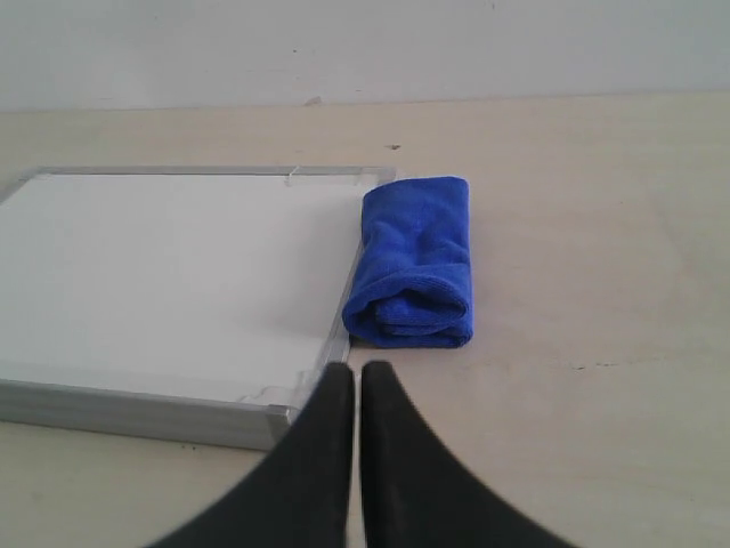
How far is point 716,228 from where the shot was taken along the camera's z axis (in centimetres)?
41.9

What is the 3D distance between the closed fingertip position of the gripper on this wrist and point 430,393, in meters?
0.22

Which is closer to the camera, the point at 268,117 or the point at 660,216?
the point at 660,216

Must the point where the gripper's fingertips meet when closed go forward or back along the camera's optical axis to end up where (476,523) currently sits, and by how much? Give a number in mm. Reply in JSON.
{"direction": "back", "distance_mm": 56}

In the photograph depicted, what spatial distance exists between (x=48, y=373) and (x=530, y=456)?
0.992 feet

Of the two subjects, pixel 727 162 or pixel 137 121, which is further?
pixel 137 121

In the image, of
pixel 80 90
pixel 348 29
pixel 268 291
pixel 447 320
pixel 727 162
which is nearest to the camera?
pixel 447 320

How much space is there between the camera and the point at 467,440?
300mm

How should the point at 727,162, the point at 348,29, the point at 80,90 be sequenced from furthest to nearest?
the point at 80,90 > the point at 348,29 > the point at 727,162

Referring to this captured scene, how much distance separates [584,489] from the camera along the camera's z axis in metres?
0.27

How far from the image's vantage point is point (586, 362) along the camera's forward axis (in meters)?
0.33

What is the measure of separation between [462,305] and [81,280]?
0.30 metres

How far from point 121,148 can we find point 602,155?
518 millimetres

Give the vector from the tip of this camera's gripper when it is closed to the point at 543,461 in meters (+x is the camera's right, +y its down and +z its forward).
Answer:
(0.091, 0.075, 0.165)

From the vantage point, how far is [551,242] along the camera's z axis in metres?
0.43

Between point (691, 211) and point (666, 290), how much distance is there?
10.2 centimetres

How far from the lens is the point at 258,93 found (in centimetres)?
70.8

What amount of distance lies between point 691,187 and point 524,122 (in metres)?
0.19

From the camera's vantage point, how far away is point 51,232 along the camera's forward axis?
0.52m

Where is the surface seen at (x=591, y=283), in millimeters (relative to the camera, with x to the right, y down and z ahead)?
(156, 23, 386)

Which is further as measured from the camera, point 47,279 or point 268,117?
point 268,117

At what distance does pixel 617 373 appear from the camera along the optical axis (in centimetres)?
32.4

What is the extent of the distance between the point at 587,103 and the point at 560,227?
0.24m

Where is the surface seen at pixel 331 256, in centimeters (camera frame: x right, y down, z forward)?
(-2.5, 0.5, 44.0)

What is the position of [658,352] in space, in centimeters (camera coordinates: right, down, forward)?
(17.3, 6.0, 33.3)

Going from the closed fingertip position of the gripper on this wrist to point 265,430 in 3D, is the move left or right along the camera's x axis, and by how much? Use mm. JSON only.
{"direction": "left", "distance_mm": 53}

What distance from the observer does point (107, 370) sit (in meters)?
0.37
